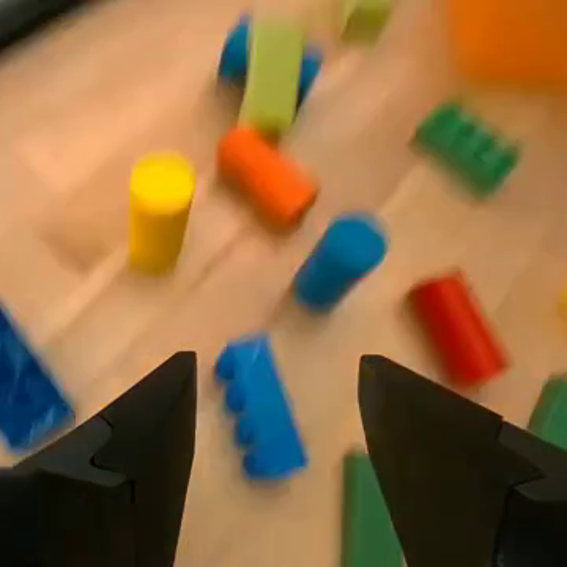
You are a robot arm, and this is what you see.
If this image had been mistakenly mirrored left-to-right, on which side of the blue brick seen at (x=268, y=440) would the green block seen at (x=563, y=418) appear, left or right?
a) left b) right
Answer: a
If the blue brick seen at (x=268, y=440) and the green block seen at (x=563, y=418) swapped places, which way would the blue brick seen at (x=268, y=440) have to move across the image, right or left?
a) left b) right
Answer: b
